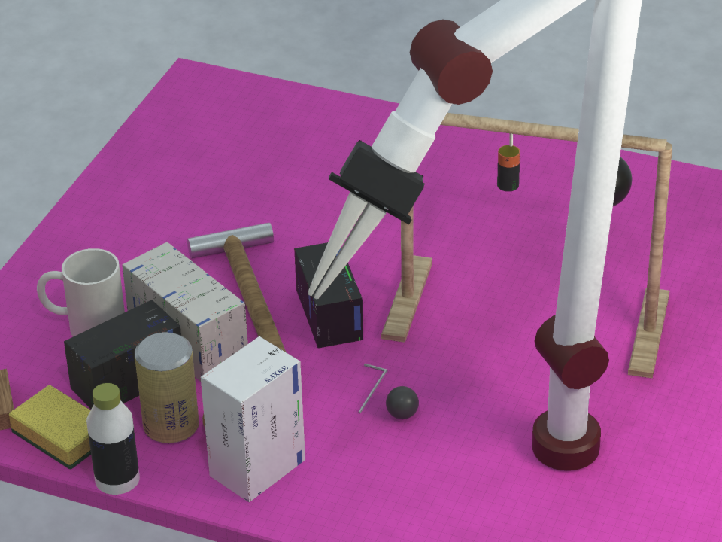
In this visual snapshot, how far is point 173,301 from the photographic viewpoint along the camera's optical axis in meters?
2.471

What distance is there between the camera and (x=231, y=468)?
2.326 meters

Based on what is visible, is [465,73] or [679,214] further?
[679,214]

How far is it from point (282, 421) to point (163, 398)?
0.486 feet

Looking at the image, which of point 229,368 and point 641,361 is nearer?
point 229,368

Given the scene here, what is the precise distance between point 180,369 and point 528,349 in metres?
0.451

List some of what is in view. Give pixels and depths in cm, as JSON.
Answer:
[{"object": "can", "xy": [167, 388], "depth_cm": 235.4}, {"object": "box", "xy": [113, 351], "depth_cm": 242.7}]

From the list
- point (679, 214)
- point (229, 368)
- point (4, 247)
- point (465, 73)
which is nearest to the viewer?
point (465, 73)

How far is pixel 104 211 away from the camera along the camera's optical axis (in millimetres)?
2766

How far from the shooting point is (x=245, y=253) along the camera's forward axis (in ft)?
8.724

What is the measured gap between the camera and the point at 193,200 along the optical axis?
109.53 inches

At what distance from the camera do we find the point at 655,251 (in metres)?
2.455

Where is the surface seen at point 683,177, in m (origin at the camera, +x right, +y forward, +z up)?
(0.439, 2.801, 0.127)

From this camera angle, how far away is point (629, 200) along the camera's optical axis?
9.063 ft

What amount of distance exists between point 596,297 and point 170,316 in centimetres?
54.8

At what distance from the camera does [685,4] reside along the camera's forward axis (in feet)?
15.613

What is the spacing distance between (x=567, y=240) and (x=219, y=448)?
46.2 centimetres

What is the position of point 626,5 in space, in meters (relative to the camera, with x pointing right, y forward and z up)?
(0.259, 2.004, 0.258)
